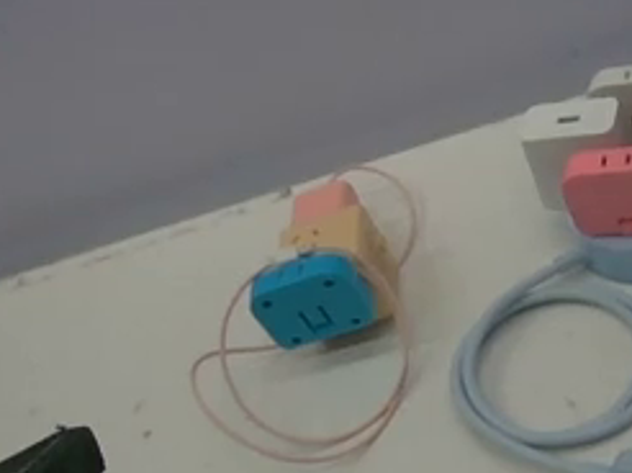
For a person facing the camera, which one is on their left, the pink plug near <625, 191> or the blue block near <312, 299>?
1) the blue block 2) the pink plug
2
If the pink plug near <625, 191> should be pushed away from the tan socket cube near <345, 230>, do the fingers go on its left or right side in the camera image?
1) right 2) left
2
